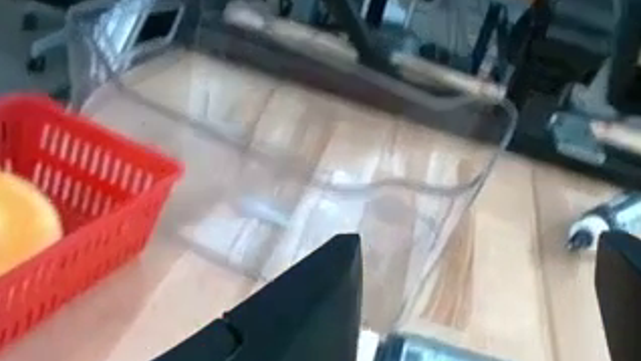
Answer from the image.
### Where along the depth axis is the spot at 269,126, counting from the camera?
56.7 cm

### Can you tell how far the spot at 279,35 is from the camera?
68.0 cm

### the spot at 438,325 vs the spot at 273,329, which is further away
the spot at 438,325

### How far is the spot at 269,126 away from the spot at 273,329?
49.8 cm

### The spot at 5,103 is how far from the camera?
39.9 cm

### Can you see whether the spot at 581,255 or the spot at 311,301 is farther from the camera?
the spot at 581,255

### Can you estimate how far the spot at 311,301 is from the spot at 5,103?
36.7 cm

